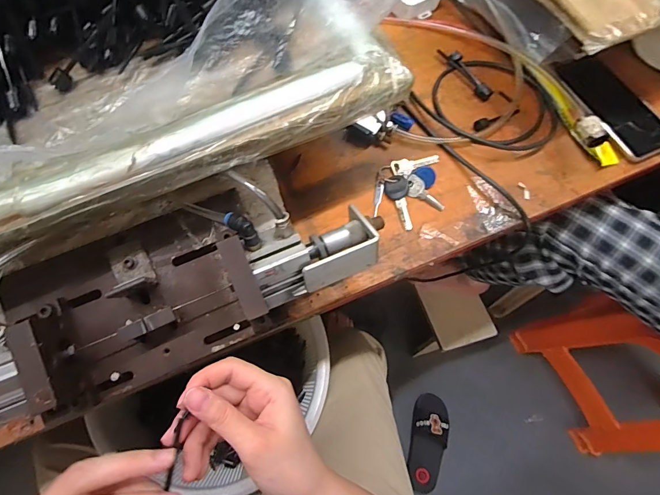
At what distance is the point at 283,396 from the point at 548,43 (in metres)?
0.55

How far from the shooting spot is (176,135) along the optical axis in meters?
0.29

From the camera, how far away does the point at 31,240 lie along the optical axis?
27.8 centimetres

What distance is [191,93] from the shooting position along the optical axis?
0.30m

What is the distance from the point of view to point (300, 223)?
1.420 feet

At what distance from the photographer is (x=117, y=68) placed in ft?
1.06

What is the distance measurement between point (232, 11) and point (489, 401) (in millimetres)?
1132

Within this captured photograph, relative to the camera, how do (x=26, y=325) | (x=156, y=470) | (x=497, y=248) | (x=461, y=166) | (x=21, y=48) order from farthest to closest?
(x=497, y=248) > (x=461, y=166) > (x=21, y=48) > (x=26, y=325) > (x=156, y=470)

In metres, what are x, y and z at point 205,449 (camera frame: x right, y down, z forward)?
(-0.090, 0.145, 0.259)

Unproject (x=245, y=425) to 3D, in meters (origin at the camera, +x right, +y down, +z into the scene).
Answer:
(-0.058, 0.120, 0.245)

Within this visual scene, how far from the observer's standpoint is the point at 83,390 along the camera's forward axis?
0.31 meters

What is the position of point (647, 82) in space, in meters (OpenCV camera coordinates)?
(0.436, -0.229, 0.570)

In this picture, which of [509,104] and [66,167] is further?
[509,104]

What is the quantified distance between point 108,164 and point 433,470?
104.2cm

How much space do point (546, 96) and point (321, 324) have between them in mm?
441

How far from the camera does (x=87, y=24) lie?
0.31 meters

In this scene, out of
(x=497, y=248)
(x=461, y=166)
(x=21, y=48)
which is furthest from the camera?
(x=497, y=248)

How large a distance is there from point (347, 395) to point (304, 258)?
29.2 centimetres

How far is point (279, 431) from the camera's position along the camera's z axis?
25.1cm

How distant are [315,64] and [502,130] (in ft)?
0.97

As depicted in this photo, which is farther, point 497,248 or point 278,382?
point 497,248

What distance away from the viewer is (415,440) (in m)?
1.01

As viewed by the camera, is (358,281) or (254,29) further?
(358,281)
